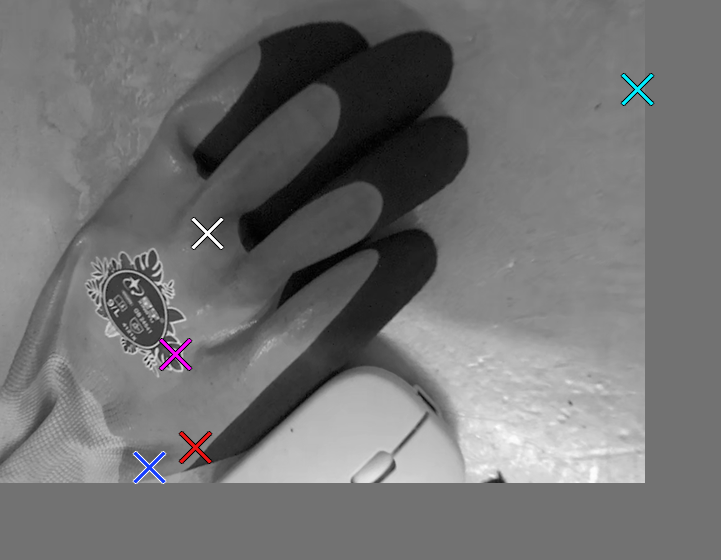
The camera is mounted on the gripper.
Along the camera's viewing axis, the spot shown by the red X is 15.2 centimetres out.
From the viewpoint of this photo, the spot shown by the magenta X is 14.2 centimetres away.
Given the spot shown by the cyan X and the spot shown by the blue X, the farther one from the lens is the spot shown by the blue X.
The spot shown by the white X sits 13.0 centimetres from the camera.
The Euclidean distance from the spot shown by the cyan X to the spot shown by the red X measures 17.4 centimetres.
